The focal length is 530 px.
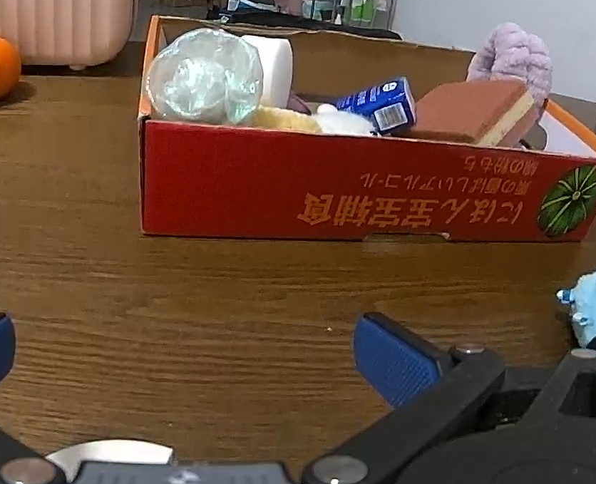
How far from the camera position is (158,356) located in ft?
0.722

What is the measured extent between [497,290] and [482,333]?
4.4cm

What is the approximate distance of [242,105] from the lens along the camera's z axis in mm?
256

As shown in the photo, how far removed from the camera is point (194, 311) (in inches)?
9.72

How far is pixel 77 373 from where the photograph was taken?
202mm

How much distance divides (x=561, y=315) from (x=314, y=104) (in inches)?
11.49

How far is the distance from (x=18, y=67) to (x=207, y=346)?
319 mm

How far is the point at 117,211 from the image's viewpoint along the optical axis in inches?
11.72

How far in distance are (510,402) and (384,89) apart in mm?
325

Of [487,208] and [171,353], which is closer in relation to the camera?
[171,353]

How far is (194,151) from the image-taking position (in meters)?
0.254

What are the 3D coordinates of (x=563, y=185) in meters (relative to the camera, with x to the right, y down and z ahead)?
(0.179, -0.032, 0.324)

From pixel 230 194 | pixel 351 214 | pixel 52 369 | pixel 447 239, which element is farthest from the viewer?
pixel 447 239

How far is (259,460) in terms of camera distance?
0.623ft

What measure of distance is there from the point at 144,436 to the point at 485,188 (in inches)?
9.20

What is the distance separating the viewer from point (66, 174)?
318mm

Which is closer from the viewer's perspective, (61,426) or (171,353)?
(61,426)

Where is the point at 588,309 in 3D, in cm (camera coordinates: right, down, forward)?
(15.8, 3.9, 25.6)

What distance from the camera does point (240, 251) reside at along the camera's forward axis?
11.40 inches

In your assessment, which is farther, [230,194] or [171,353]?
[230,194]

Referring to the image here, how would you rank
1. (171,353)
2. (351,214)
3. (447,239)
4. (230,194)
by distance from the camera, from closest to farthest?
(171,353)
(230,194)
(351,214)
(447,239)

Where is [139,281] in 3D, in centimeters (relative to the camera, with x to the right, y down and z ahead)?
(-7.7, 2.0, 25.4)

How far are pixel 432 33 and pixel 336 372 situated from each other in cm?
168.9
